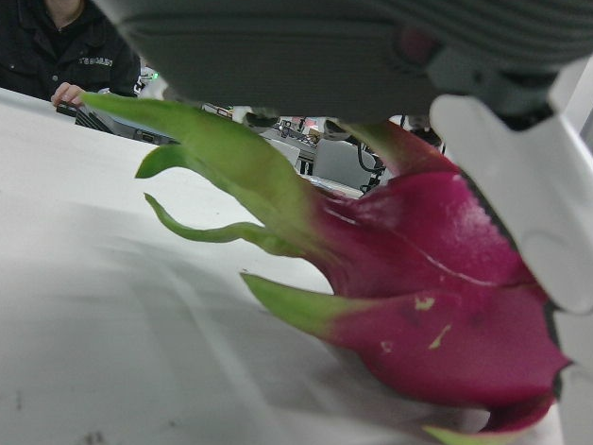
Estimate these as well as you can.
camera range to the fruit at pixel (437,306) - 13.8 cm.
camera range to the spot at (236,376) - 15.7 cm.
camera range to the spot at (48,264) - 18.4 cm.
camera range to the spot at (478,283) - 13.8 cm.
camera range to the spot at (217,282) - 22.7 cm.
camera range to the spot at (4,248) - 18.4 cm.
